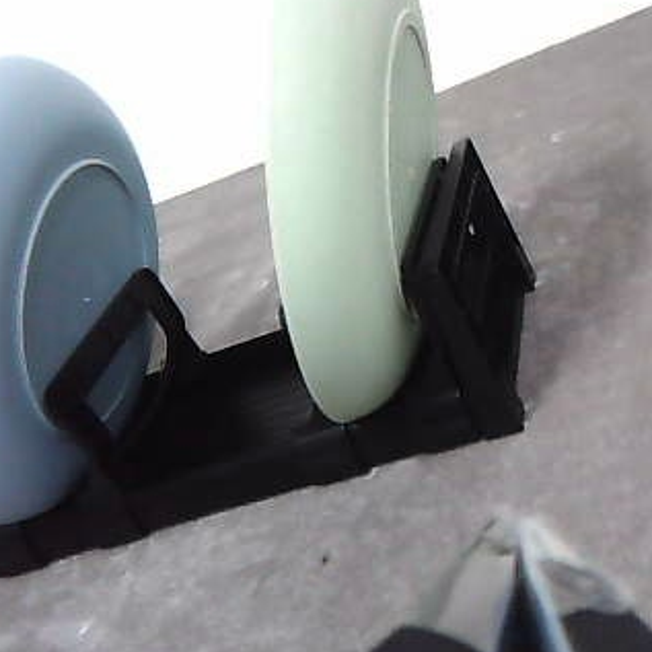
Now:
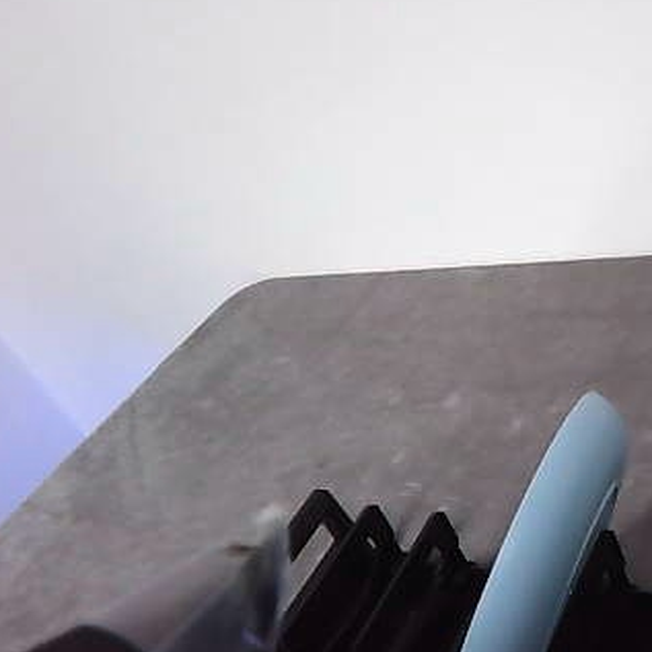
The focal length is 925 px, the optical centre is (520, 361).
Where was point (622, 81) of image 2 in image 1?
out of view
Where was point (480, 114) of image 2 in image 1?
[13, 49]
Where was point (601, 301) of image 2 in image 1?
[189, 212]
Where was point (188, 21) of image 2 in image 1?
out of view
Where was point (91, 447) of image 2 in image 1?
out of view
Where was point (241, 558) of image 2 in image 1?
on the gripper
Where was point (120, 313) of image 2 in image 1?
out of view
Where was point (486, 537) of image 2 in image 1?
hidden
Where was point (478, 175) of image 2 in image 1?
hidden
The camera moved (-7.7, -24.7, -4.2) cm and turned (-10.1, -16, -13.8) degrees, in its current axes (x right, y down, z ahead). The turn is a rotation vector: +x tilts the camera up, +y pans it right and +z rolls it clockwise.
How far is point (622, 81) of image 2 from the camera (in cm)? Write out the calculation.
Same point in image 1: out of view, so can't triangulate
Estimated depth: about 75.4 cm
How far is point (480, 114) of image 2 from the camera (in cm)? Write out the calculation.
Same point in image 1: (13, 49)
Lens distortion: small
With the camera's turn undone = (13, 49) rotated by (10.1, 16, 13.8) degrees = (385, -188)
Parallax in y = -188 - 114 = -302 px
Pixels from centre = -188 - 361 = -549 px
Depth = (focal length * move down - pixels from centre * move ahead) / parallax = (925 * (-24.7) - (-549) * (-4.2)) / (-302) = (-22847.5 - 2305.8) / (-302) = -25153.3 / (-302) = 83.3 cm
